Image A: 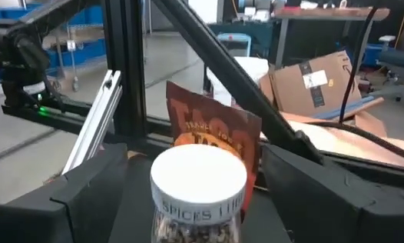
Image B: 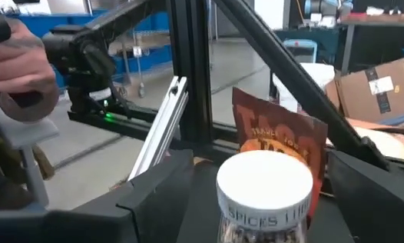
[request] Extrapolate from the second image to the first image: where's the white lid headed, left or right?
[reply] left
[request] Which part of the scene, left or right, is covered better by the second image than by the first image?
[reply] left
